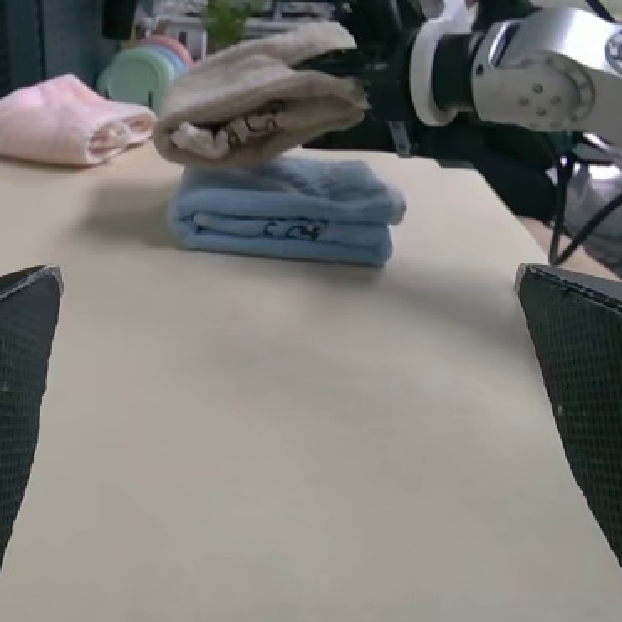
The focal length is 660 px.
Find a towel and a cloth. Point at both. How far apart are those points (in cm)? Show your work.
Towel: pixel (297, 207), depth ≈ 45.0 cm
Cloth: pixel (240, 109), depth ≈ 45.0 cm
Gap in the image plane ≈ 7.7 cm
Depth gap = 45.0 - 45.0 = 0.0 cm
Distance = sqrt(gap in the image plane^2 + depth gap^2) = sqrt(7.7^2 + 0.0^2) = 7.7 cm
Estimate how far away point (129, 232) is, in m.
0.477
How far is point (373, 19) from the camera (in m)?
0.435
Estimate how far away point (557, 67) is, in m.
0.349
